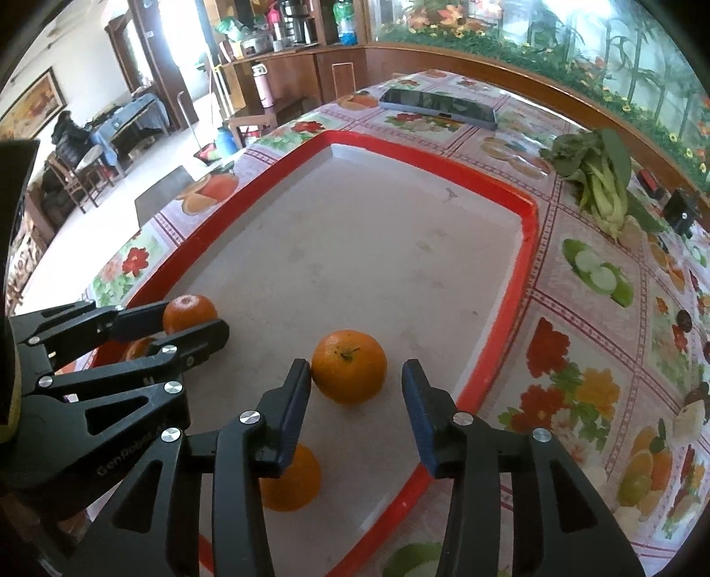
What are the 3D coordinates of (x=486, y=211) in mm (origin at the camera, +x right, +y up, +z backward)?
(105, 67, -190)

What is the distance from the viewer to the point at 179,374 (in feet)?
0.307

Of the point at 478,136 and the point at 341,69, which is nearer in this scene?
the point at 478,136

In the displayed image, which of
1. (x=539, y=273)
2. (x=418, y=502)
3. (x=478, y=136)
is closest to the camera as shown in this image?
(x=418, y=502)

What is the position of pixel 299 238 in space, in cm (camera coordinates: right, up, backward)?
(-3.9, 4.2, -19.4)

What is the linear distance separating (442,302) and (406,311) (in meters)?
0.023

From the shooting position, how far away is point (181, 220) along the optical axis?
0.713ft

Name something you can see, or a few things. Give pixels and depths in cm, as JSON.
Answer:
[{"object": "flower-patterned bench", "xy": [577, 346], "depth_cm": 13.3}]

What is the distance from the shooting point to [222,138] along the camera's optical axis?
131.6 centimetres

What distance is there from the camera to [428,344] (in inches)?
5.74

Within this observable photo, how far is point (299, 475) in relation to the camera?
9.2 centimetres

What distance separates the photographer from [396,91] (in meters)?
0.324

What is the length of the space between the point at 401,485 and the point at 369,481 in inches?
0.64

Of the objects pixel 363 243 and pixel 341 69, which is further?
pixel 341 69

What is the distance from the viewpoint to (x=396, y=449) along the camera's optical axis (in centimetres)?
11.9

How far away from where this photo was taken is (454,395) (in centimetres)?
13.0

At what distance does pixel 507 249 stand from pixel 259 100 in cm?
164.1

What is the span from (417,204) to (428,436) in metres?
0.174
